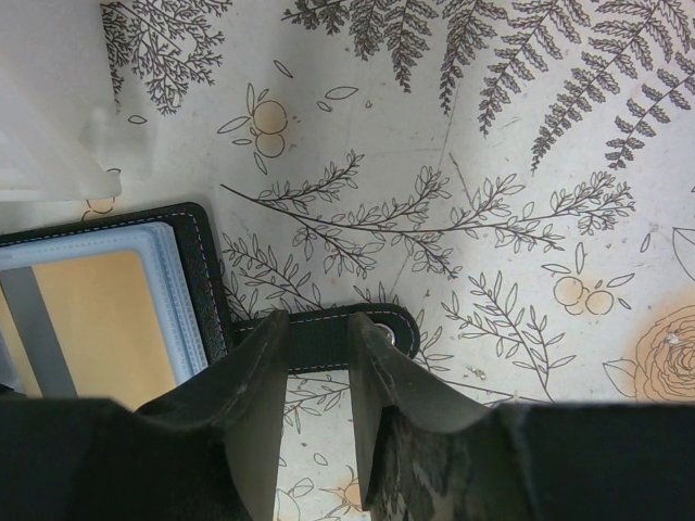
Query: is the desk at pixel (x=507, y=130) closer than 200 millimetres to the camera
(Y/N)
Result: Y
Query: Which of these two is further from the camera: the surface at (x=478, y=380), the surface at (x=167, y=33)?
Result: surface at (x=478, y=380)
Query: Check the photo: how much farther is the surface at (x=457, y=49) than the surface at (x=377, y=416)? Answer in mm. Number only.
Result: 52
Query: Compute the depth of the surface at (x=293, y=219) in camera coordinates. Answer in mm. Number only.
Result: 145
